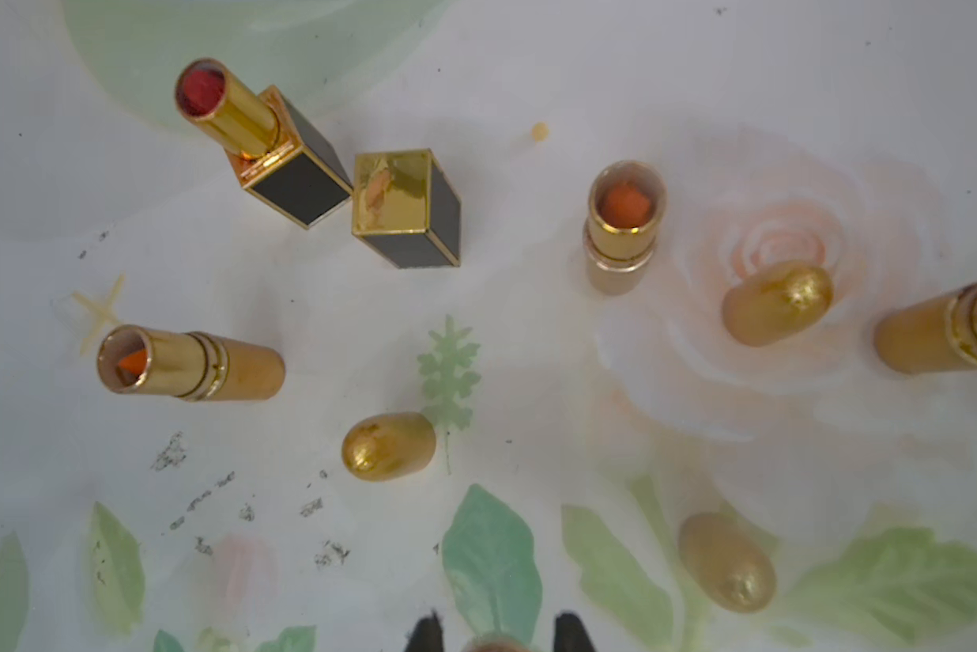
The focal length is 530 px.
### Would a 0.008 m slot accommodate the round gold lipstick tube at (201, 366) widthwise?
no

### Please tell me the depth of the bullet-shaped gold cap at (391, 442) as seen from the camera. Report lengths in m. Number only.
0.15

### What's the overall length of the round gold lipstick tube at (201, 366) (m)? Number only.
0.06

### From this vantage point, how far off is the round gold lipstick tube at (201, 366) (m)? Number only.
0.15

